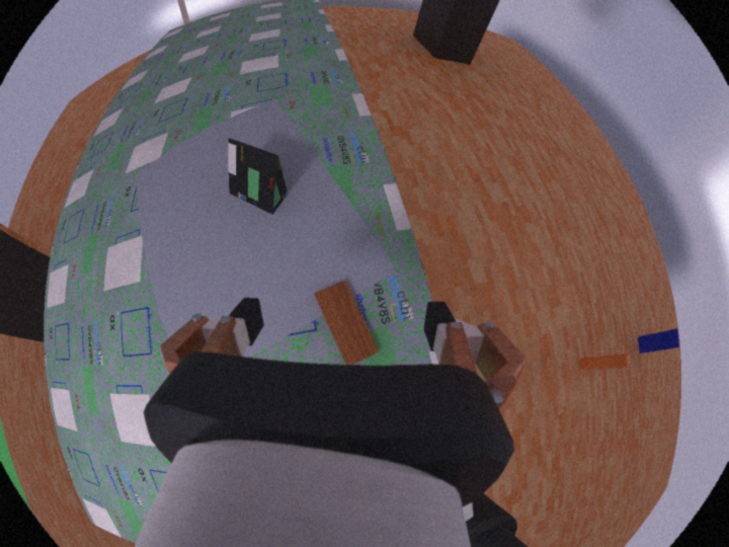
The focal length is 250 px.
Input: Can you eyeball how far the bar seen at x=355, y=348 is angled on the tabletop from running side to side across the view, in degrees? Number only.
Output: 65
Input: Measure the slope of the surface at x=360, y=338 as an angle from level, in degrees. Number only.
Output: 0
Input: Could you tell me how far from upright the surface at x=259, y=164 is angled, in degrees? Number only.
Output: 25
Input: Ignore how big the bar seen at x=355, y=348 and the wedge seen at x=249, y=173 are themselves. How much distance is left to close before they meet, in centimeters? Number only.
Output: 9.5
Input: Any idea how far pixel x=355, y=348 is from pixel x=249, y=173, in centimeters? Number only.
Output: 19.6
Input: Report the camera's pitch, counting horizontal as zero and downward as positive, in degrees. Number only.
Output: 72
